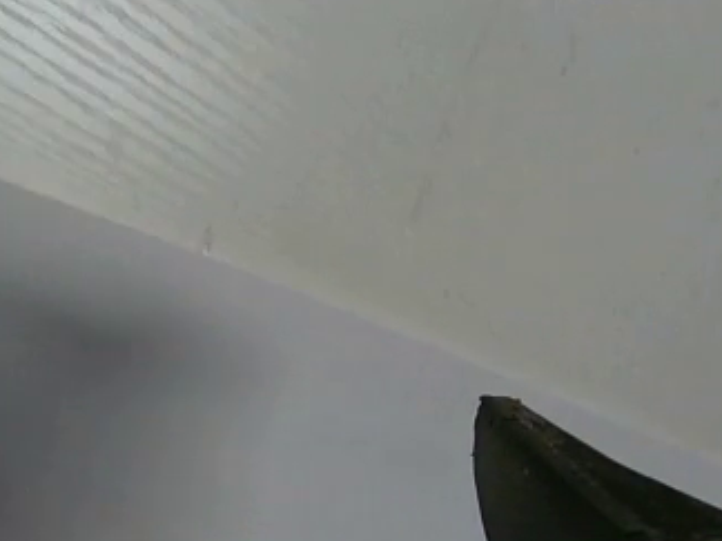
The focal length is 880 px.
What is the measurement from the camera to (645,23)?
27.8 centimetres

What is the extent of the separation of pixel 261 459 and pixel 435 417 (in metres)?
0.060

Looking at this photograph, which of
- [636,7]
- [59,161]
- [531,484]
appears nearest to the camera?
[531,484]

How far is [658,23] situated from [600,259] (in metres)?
0.074

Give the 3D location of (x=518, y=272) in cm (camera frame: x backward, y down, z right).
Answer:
(-27.4, 0.1, 4.7)

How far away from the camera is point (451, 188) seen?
25.2 cm

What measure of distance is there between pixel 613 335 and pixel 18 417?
0.198 metres

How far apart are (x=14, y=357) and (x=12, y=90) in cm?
6.0

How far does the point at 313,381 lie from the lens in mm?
241

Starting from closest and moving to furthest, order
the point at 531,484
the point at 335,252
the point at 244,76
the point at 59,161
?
the point at 531,484
the point at 59,161
the point at 244,76
the point at 335,252

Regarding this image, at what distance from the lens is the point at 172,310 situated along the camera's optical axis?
0.212 m

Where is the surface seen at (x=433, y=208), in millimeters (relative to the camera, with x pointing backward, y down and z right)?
(-250, -17, 20)

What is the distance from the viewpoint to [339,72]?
0.223 m

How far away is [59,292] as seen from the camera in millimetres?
195

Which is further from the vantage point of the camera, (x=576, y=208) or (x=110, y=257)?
(x=576, y=208)

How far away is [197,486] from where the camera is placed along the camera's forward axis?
0.228 m

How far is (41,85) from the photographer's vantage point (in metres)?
0.183

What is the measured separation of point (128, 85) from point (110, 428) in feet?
0.272

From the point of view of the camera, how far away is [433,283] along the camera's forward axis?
256 mm

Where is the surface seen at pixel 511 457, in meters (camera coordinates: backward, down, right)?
(-0.129, 0.027, 0.022)

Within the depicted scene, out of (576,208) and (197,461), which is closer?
(197,461)

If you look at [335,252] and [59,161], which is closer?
[59,161]

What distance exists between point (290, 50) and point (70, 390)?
9.8cm
